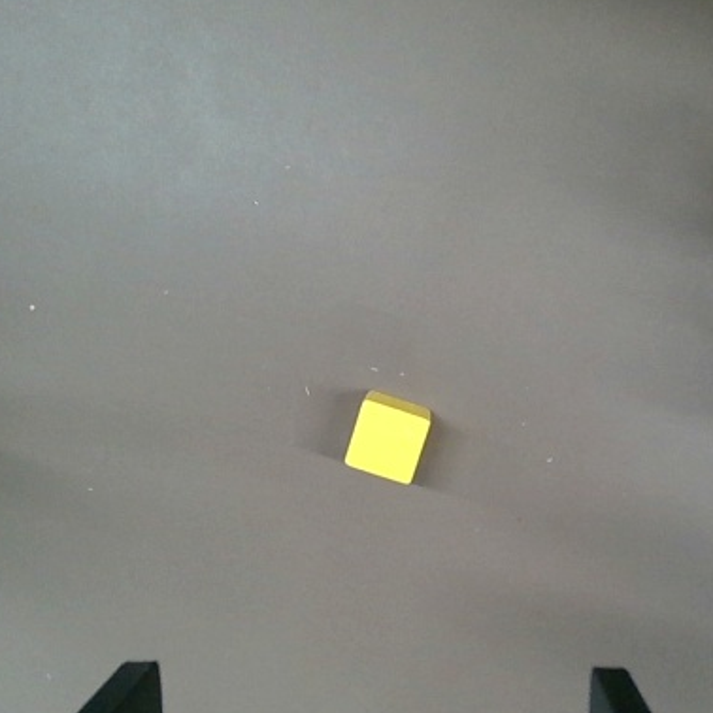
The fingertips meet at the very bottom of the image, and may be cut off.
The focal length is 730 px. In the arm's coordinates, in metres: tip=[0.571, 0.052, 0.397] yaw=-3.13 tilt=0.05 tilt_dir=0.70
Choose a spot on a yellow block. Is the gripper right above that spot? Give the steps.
Yellow block: pixel (387, 438)
Going straight down, the gripper lands at: (432, 419)
Gap right in the image ≈ -0.030 m
Gap up in the image ≈ -0.006 m
Image right, in the arm's axes = (cos(yaw), sin(yaw)) = (cos(-3.13), sin(-3.13)) = (-1.000, -0.012)
Image up, in the arm's axes = (-sin(yaw), cos(yaw)) = (0.012, -1.000)
Move = gap right * image right + gap up * image up = -0.030 * (-1.000, -0.012) + (-0.006) * (0.012, -1.000) = (0.030, 0.006) m
Target = tip + move = (0.571, 0.052) + (0.030, 0.006) = (0.601, 0.058) m
Distance to move = sqrt(0.030^2 + 0.006^2) = 0.031 m
Lined up (within 0.02 m)? 0.031 >= 0.02, so no
